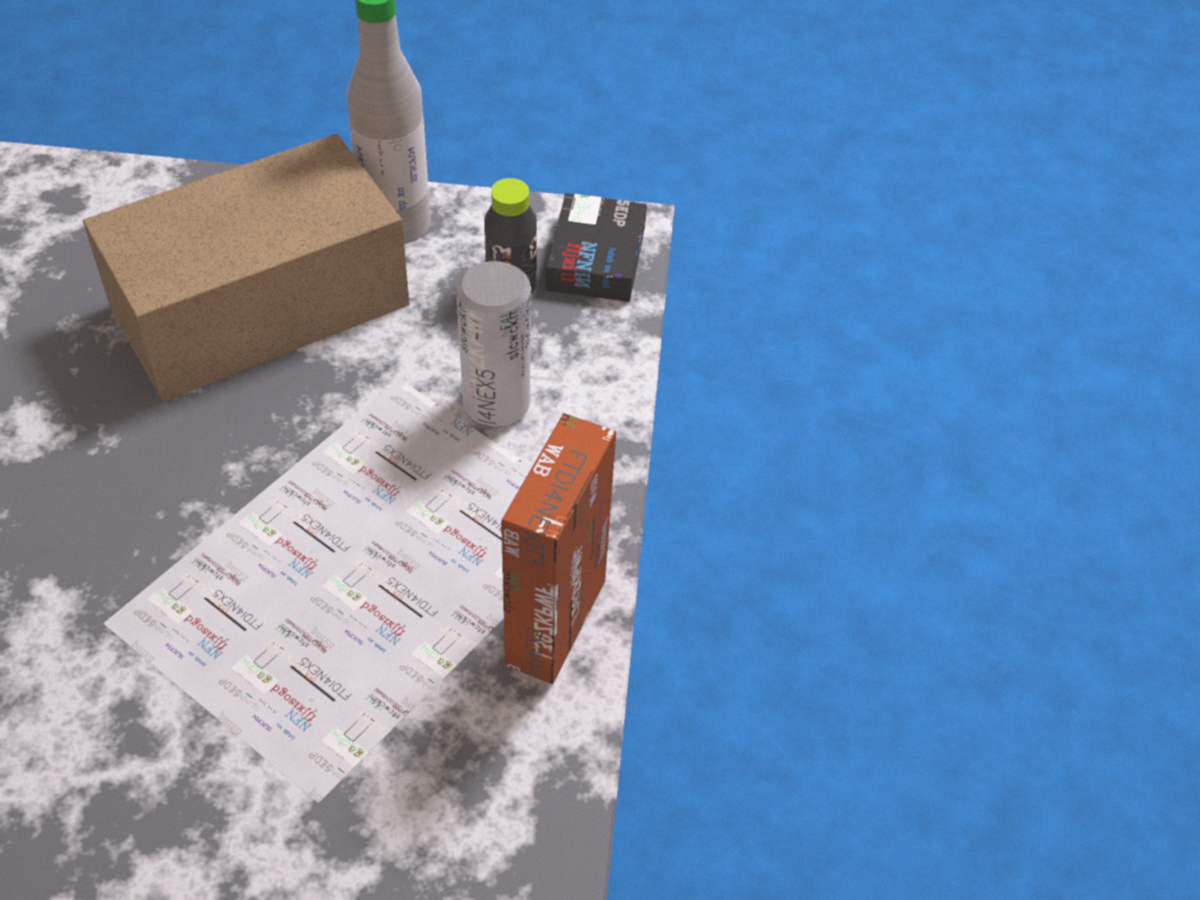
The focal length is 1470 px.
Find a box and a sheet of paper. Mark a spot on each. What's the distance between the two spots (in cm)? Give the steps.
Box: pixel (250, 264), depth ≈ 110.9 cm
Sheet of paper: pixel (339, 588), depth ≈ 104.6 cm
Difference in the image plane ≈ 25.1 cm
Depth difference = 110.9 - 104.6 = 6.3 cm
Total distance = √(difference in the image plane² + depth difference²) = √(25.1² + 6.3²) = 25.9 cm
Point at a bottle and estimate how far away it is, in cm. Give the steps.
Location: (512, 228)
Opposite edges: (484, 236), (536, 236)
Apparent size = 536 - 484 = 52 px
Actual size ≈ 4.2 cm
Distance = focal length · actual size / apparent size = 1470 · 4.2 / 52 = 118.7 cm
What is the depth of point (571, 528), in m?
0.896
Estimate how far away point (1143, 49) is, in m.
2.931
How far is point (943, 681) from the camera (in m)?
2.012
